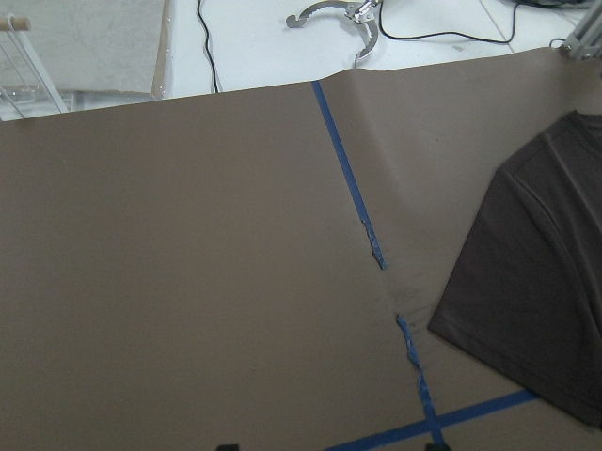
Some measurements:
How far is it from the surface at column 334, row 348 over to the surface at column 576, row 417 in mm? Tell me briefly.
Straight line: 228 millimetres.
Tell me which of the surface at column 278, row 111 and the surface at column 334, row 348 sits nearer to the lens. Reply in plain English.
The surface at column 334, row 348, by the look of it.
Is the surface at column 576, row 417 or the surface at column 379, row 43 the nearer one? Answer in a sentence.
The surface at column 576, row 417 is nearer the lens.
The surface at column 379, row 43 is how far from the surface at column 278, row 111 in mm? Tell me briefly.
322 millimetres or so.
